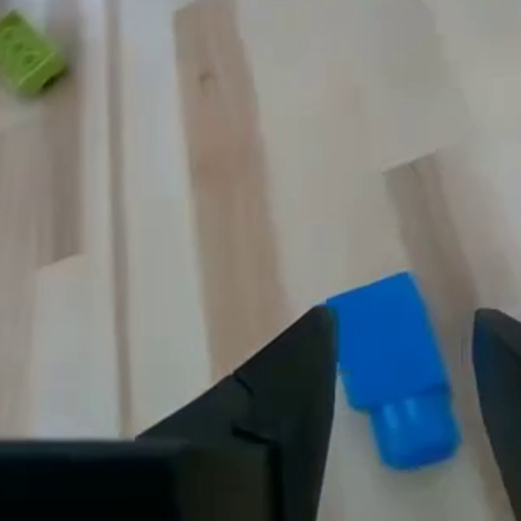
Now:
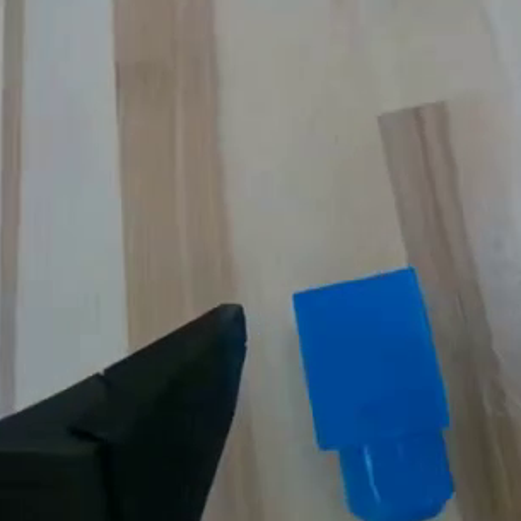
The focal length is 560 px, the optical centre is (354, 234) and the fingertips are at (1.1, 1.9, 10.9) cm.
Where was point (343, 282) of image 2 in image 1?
[360, 286]
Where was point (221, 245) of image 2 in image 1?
[272, 275]
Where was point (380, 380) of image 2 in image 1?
[392, 354]
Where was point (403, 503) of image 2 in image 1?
[416, 447]
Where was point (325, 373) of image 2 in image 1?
[351, 351]
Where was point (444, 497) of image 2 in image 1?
[448, 442]
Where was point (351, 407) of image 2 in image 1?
[372, 376]
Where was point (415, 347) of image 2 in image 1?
[417, 329]
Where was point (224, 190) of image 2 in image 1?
[272, 237]
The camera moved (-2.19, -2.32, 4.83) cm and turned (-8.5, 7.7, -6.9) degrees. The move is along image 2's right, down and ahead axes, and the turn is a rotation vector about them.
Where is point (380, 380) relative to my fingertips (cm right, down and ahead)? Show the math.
Same point in image 1: (392, 354)
Lens distortion: small
With the camera's turn undone = (392, 354) rotated by (8.5, -7.7, 6.9) degrees = (307, 268)
Disparity in y = 268 − 380 = -112 px
Pixels from centre = 268 − 234 = 34 px
Depth = (focal length × move down − pixels from centre × move ahead) / disparity = (560 × (-2.32) − 34 × 4.83) / (-112) = (-1299.2 − 164.22) / (-112) = -1463.42 / (-112) = 13.1 cm
Right of the camera = (x − centre x) × depth / focal length = (380 − 354) × 13.1 / 560 = 0.6 cm
Down from the camera = (y − centre y) × depth / focal length = (380 − 234) × 13.1 / 560 = 3.4 cm
Offset = (right, down, depth) − fingertips = (0.6, 3.4, 13.1) − (1.1, 1.9, 10.9) = (-0.5, 1.5, 2.2) cm
Between the fingers? no
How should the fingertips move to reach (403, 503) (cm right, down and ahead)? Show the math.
Same point in image 1: (416, 447)
Lens distortion: small
With the camera's turn undone = (416, 447) rotated by (8.5, -7.7, 6.9) degrees = (320, 357)
Disparity in y = 357 − 503 = -146 px
Pixels from centre = 357 − 234 = 123 px
Depth = (focal length × move down − pixels from centre × move ahead) / disparity = (560 × (-2.32) − 123 × 4.83) / (-146) = (-1299.2 − 594.09) / (-146) = -1893.29 / (-146) = 13.0 cm
Right of the camera = (x − centre x) × depth / focal length = (403 − 354) × 13.0 / 560 = 1.1 cm
Down from the camera = (y − centre y) × depth / focal length = (503 − 234) × 13.0 / 560 = 6.2 cm
Offset = (right, down, depth) − fingertips = (1.1, 6.2, 13.0) − (1.1, 1.9, 10.9) = (0.0, 4.3, 2.1) cm
Between the fingers? no
